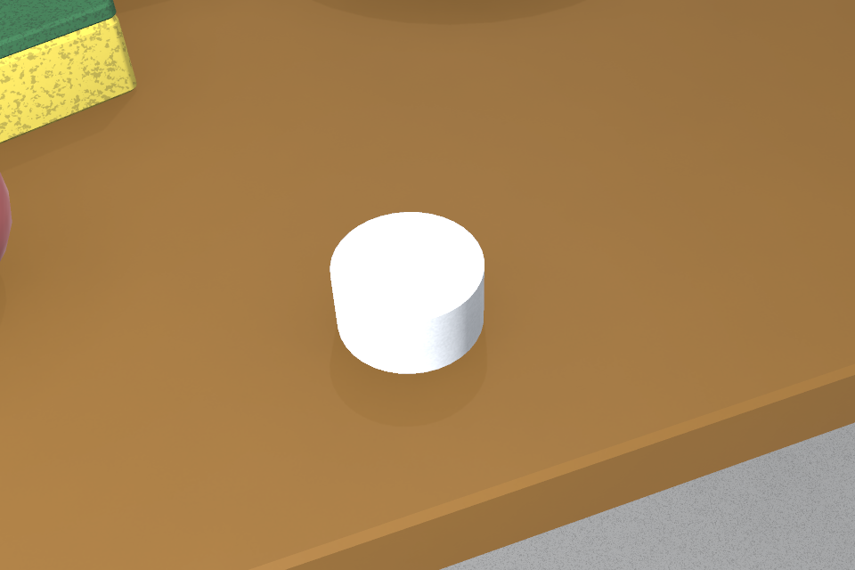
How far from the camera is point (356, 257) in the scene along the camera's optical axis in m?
0.277

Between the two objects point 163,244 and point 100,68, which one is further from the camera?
point 100,68

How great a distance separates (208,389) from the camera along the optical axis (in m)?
0.274

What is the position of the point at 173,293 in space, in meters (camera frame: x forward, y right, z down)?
(0.299, -0.075, 0.002)

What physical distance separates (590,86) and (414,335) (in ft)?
0.469

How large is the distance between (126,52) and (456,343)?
0.172m

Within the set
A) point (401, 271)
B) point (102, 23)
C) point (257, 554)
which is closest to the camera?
point (257, 554)

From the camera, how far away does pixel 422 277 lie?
271 millimetres

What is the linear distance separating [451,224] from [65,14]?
15.5 cm

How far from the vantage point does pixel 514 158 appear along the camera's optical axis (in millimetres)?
337

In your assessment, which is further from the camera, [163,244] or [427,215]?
[163,244]

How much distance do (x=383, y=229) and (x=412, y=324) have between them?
36mm

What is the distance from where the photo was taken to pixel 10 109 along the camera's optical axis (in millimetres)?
343

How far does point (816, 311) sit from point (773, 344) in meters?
0.019

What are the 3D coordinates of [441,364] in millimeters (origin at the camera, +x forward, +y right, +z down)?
(276, 4, 22)

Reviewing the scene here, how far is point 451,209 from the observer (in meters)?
0.321

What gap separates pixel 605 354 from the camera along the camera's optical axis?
0.279 meters

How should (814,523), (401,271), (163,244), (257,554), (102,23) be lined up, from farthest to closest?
(814,523) → (102,23) → (163,244) → (401,271) → (257,554)

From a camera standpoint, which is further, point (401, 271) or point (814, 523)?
point (814, 523)

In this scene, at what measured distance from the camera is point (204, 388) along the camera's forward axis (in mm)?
275

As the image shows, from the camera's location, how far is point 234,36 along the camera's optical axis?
0.392 m

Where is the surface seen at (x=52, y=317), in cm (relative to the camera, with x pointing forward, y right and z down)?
(29.4, -10.8, 0.9)

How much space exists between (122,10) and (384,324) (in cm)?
21.9
